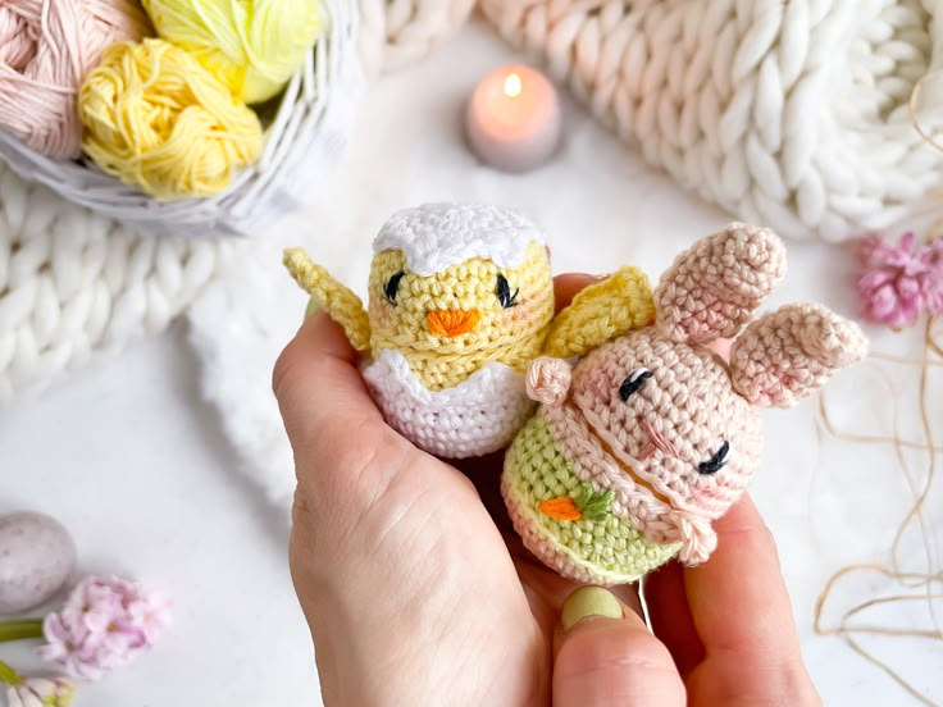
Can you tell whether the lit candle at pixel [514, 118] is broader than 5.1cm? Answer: no
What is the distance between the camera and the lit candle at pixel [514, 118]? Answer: 522mm
